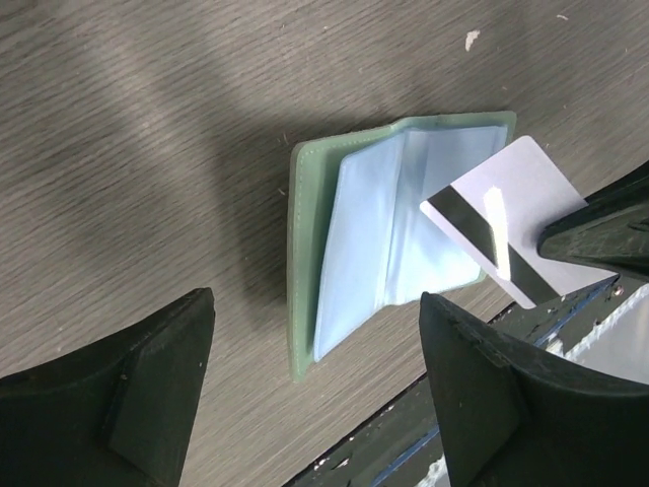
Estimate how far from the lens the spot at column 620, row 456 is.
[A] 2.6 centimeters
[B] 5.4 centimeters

B

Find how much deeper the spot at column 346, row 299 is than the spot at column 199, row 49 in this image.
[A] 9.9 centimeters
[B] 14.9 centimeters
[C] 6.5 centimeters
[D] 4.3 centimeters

D

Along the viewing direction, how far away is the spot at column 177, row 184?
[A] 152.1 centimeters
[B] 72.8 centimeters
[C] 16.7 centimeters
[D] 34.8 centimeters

C

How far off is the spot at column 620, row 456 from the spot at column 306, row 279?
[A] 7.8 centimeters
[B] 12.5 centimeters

B

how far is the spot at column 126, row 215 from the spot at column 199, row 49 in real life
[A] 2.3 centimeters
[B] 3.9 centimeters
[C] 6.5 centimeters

C

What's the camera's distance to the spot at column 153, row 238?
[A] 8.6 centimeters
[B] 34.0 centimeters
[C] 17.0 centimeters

C

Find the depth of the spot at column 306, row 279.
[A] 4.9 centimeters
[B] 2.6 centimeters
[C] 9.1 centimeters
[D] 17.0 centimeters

D

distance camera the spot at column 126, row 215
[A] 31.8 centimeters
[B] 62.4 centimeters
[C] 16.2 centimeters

C

